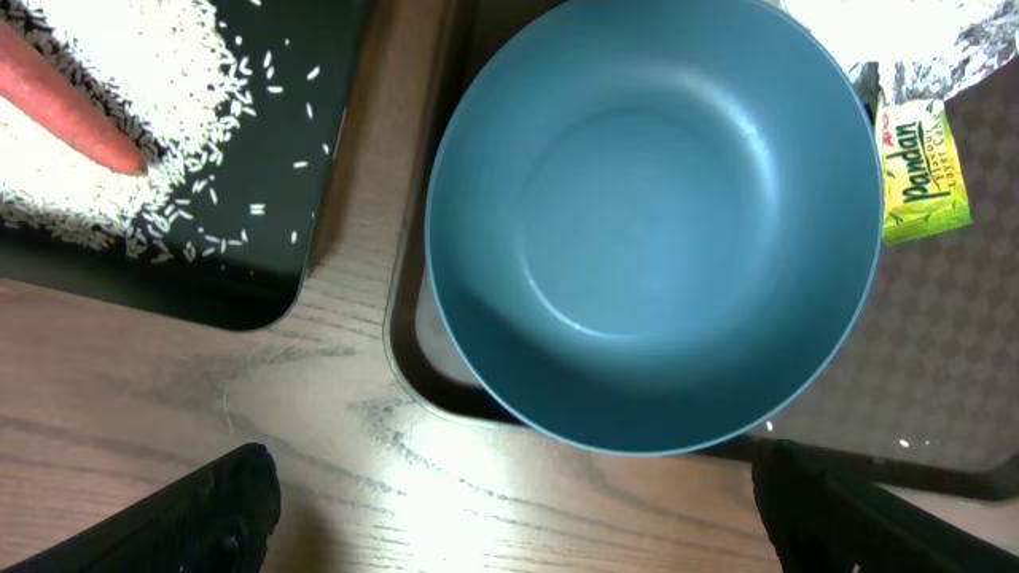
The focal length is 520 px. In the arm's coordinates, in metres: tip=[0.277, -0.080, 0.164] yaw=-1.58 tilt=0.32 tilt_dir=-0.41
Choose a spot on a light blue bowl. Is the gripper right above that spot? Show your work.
Light blue bowl: pixel (653, 236)
Going straight down, the gripper lands at: (469, 312)
Error right in the image: about 0.098 m
Error up in the image: about 0.033 m
Image right, in the arm's axes = (cos(yaw), sin(yaw)) = (cos(-1.58), sin(-1.58)) = (-0.009, -1.000)
Image up, in the arm's axes = (-sin(yaw), cos(yaw)) = (1.000, -0.009)
Move = error right * image right + error up * image up = 0.098 * (-0.009, -1.000) + 0.033 * (1.000, -0.009) = (0.032, -0.098) m
Target = tip + move = (0.277, -0.080) + (0.032, -0.098) = (0.309, -0.178) m
Length of the move = sqrt(0.032^2 + (-0.098)^2) = 0.103 m
Lined up (within 0.02 m)? 0.103 >= 0.02, so no
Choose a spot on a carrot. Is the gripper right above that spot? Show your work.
Carrot: pixel (40, 93)
Going straight down, the gripper lands at: (469, 312)
Error right in the image: about -0.175 m
Error up in the image: about 0.091 m
Image right, in the arm's axes = (cos(yaw), sin(yaw)) = (cos(-1.58), sin(-1.58)) = (-0.009, -1.000)
Image up, in the arm's axes = (-sin(yaw), cos(yaw)) = (1.000, -0.009)
Move = error right * image right + error up * image up = -0.175 * (-0.009, -1.000) + 0.091 * (1.000, -0.009) = (0.093, 0.174) m
Target = tip + move = (0.277, -0.080) + (0.093, 0.174) = (0.370, 0.094) m
Length of the move = sqrt(0.093^2 + 0.174^2) = 0.197 m
Lined up (within 0.02 m)? 0.197 >= 0.02, so no
